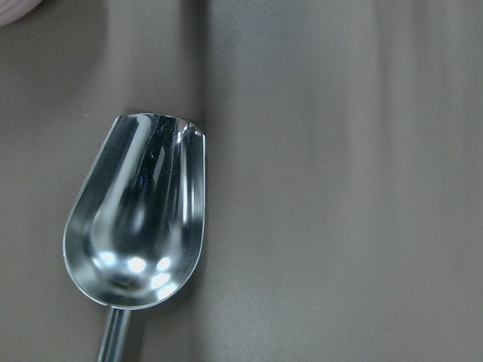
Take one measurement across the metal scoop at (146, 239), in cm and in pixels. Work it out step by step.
Real span ≈ 10.0 cm
Endpoints: (63, 233), (202, 243)
Span in pixels = √((202 − 63)² + (243 − 233)²) = 139 px
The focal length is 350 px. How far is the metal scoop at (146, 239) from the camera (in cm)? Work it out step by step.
Distance from the camera = focal length × real span ÷ span in pixels = 350 × 10.0 ÷ 139 = 25.2 cm
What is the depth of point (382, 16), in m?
0.29
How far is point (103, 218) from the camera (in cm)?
25.4
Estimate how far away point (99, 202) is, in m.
0.26
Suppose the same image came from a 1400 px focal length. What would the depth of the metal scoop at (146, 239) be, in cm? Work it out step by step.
Distance from the camera = focal length × real span ÷ span in pixels = 1400 × 10.0 ÷ 139 = 100.7 cm
